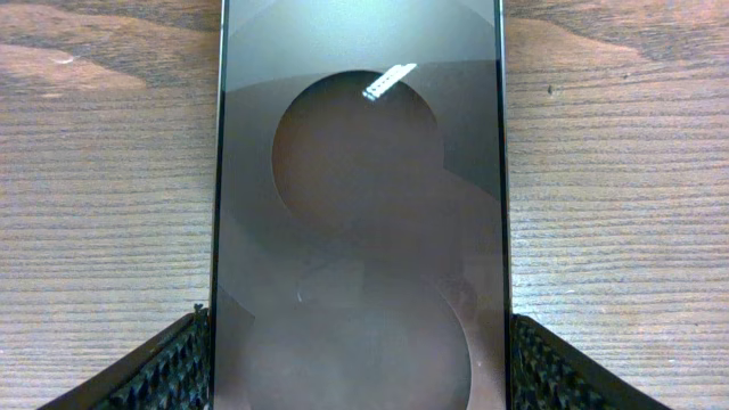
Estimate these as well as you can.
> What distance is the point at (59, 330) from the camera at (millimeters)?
145 millimeters
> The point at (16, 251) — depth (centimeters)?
13.5 centimeters
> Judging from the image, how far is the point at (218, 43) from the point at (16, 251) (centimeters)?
10.8 centimeters
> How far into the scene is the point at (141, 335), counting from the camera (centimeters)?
14.6 centimeters
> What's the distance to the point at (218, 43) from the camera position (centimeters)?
11.5 centimeters
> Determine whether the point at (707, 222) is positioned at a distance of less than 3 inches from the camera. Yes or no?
No
